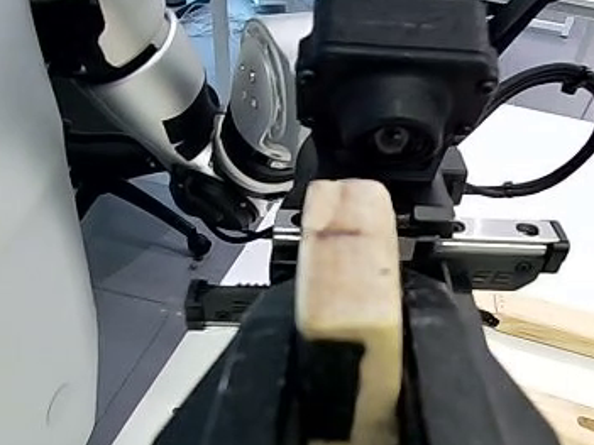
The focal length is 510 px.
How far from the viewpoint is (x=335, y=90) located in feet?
0.476

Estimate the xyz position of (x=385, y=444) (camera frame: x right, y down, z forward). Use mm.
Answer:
(12, 31, 70)

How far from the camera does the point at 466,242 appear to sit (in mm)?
164

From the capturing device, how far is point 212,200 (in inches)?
15.45

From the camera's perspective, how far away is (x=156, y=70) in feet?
1.113

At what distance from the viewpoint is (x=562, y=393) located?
1.188ft

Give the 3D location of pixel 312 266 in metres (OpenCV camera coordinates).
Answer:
(0.002, 0.006, 0.073)

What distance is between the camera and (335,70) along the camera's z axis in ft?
0.459

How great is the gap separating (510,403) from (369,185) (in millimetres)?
43

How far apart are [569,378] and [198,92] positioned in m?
0.349

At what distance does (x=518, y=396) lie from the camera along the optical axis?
2.45 inches

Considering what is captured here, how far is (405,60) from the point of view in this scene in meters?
0.137

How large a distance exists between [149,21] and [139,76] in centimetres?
3.4

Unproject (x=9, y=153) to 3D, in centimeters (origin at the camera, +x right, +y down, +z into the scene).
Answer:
(-11.7, -2.9, 23.3)

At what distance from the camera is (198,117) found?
1.225ft

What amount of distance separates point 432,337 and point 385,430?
0.55 inches
